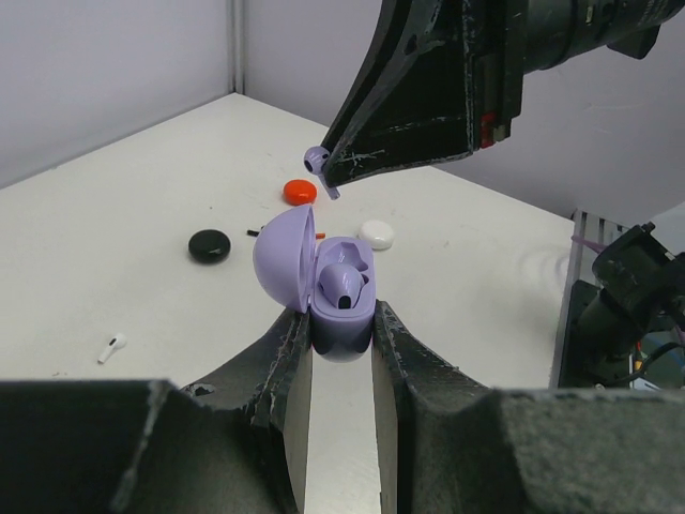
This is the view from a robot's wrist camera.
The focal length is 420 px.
Query: Tell me how far into the scene point x=345, y=410 sits, measured from the camera. Report lengths in mm.
Result: 388 mm.
Query: Assess if point x=289, y=107 is at a larger distance from the camera than point x=90, y=408. Yes or no?
Result: Yes.
Query: Figure out whether point x=88, y=136 or point x=225, y=255 is nearer the camera.
Result: Point x=225, y=255.
Query: the depth at point x=458, y=175? Report lengths in mm.
Result: 797 mm.
Query: what depth is point x=428, y=136 at
Report lengths in mm.
Result: 222 mm.
